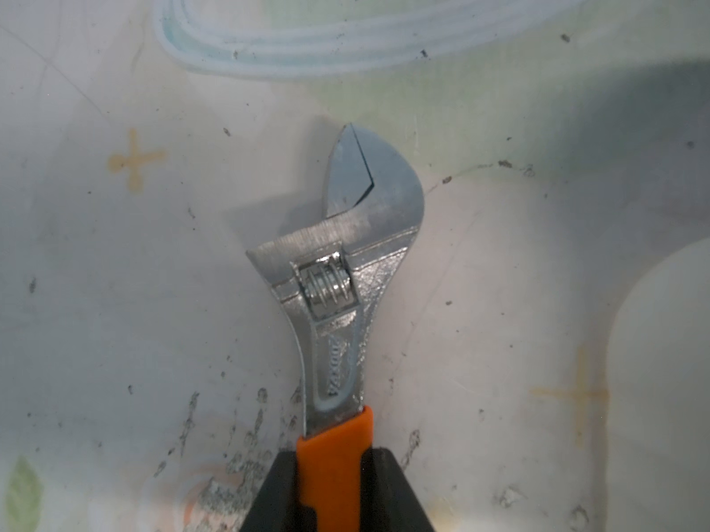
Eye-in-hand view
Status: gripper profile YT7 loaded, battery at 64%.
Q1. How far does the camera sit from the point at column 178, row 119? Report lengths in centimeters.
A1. 11.6

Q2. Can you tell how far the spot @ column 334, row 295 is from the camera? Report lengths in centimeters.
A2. 9.4

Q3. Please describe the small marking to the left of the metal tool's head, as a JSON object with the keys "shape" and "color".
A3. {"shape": "plus sign", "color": "yellow"}

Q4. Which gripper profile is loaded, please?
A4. Profile YT7

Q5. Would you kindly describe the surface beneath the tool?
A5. It is a pale, scuffed surface with dark specks and faint coloured designs.

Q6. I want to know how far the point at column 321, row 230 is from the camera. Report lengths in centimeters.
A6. 9.8

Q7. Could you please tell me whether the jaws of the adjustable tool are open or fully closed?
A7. The jaws are open.

